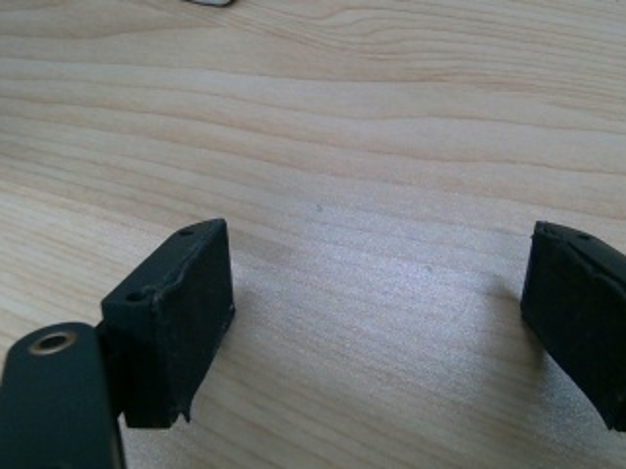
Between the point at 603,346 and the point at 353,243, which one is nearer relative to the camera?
the point at 603,346

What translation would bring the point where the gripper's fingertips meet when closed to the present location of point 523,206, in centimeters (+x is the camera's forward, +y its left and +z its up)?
(0.3, -4.2, 1.4)

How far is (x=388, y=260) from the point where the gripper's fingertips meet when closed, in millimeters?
3

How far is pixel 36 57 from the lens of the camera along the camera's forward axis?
0.501 feet

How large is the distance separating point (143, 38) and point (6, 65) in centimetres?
4.6

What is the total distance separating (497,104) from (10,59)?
165 mm

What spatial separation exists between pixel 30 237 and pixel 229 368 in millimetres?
67

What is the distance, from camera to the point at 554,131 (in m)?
0.126

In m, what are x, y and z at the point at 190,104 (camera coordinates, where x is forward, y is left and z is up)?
(0.139, 0.039, 0.042)

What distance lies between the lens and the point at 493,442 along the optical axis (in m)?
0.088

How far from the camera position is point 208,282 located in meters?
0.080

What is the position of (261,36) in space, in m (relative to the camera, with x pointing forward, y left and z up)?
(0.153, 0.018, 0.071)

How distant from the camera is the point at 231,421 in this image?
3.67 inches

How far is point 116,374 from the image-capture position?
0.063 meters

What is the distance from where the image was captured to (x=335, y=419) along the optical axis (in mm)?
92

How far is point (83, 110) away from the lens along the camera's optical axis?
140 mm

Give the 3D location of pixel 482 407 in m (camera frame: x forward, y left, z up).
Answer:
(0.091, -0.037, -0.038)

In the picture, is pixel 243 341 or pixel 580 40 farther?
pixel 580 40

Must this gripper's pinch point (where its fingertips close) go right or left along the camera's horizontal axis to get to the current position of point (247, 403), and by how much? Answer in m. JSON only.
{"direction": "left", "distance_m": 0.031}

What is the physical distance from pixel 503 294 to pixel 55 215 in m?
0.121

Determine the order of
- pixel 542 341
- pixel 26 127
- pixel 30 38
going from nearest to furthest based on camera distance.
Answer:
1. pixel 542 341
2. pixel 26 127
3. pixel 30 38

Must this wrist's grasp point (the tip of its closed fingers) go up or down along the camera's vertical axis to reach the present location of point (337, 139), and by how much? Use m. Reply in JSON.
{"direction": "up", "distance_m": 0.035}

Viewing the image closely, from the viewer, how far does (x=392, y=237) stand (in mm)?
112

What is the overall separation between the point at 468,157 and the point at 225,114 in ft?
0.249

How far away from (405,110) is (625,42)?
8.8 cm

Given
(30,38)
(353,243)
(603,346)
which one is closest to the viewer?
(603,346)
